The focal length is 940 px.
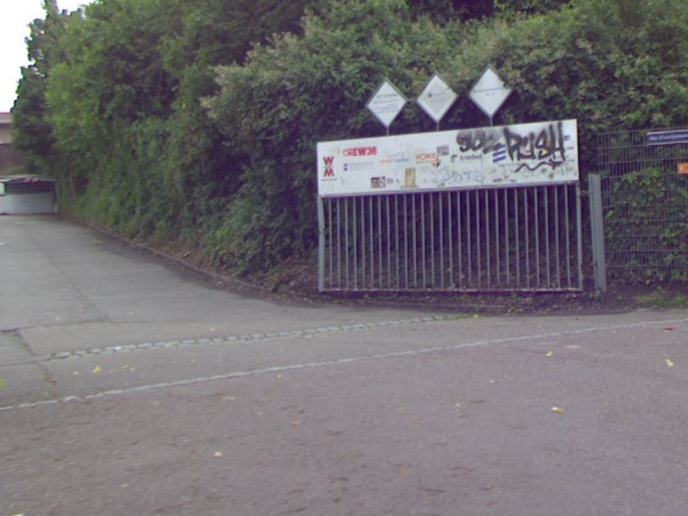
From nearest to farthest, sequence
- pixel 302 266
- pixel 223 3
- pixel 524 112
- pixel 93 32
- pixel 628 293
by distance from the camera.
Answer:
1. pixel 628 293
2. pixel 524 112
3. pixel 302 266
4. pixel 223 3
5. pixel 93 32

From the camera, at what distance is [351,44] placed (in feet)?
51.7

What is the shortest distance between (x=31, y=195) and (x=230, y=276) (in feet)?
169

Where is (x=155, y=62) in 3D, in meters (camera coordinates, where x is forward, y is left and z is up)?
(27.05, 5.46, 5.45)

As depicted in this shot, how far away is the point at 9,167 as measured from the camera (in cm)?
7588

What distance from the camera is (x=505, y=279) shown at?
46.2 feet

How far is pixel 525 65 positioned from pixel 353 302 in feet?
14.7

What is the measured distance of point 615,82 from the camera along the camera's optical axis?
44.9 feet

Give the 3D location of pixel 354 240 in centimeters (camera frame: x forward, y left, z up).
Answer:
(1630, -19, 31)

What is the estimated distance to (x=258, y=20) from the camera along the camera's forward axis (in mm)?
21534

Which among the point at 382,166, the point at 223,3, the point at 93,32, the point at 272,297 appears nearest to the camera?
the point at 382,166

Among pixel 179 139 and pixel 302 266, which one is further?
pixel 179 139

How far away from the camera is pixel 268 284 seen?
55.3ft

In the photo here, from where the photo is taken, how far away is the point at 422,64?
16.1 m

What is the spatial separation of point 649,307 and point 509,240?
3.18 m

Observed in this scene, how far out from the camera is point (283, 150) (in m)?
17.6

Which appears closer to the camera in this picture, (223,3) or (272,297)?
(272,297)

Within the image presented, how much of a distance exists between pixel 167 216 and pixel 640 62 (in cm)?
1567

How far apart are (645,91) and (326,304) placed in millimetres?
5734

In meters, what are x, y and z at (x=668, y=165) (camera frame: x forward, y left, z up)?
(13.18, -4.63, 1.26)

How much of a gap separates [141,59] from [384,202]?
15085 mm

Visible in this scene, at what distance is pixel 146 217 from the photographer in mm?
28376

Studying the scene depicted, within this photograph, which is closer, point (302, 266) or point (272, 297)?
point (272, 297)
